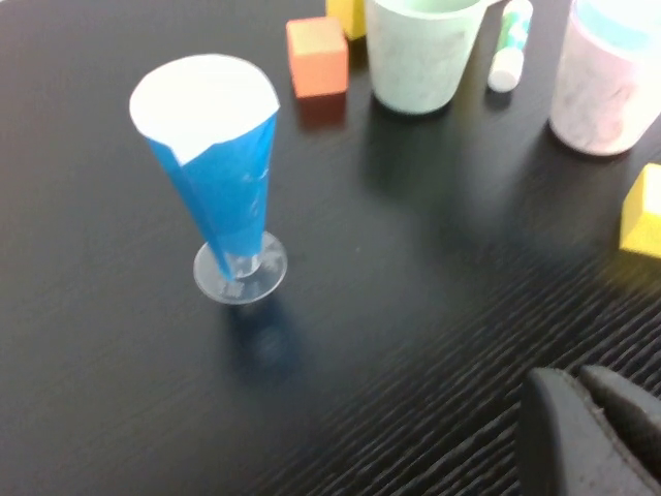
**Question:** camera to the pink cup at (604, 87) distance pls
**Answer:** About 14.1 in.

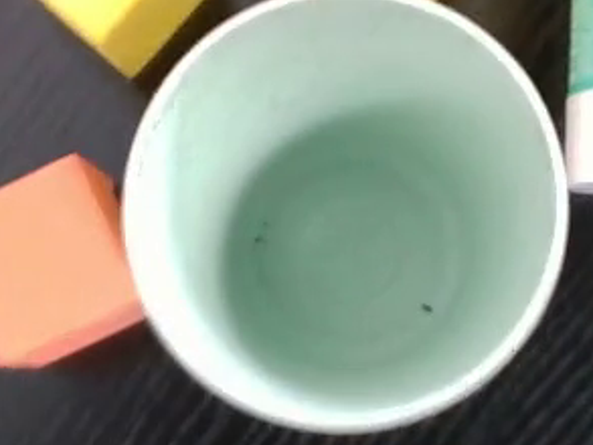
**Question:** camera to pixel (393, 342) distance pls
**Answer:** About 10.8 in.

